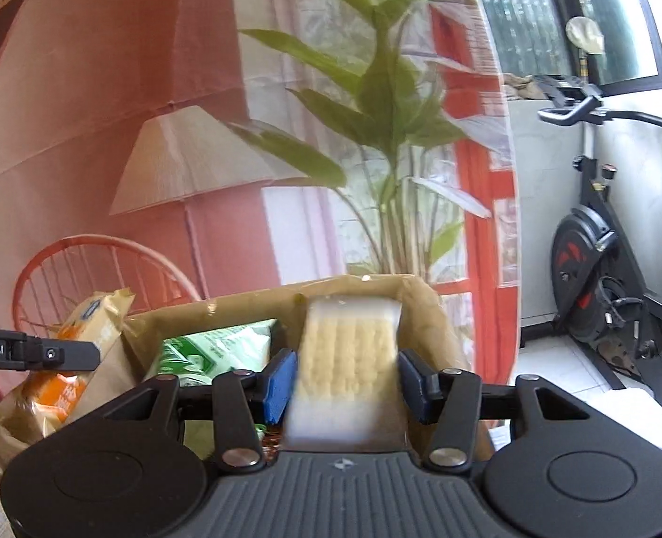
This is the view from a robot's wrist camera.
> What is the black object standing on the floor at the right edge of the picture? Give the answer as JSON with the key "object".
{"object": "exercise bike"}
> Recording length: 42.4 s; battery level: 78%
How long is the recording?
42.4 s
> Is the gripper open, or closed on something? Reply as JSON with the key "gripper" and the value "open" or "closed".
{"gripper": "closed"}
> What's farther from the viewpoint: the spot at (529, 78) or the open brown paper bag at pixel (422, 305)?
The spot at (529, 78).
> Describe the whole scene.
A black gripper is in front of an open brown paper container with snack packets in and around it, and a clear pack of pale crackers is between its fingers. Behind it hangs a sheet printed with a lamp, a red chair and a leafy plant. An exercise bike stands on a tiled floor to the right, near a window.
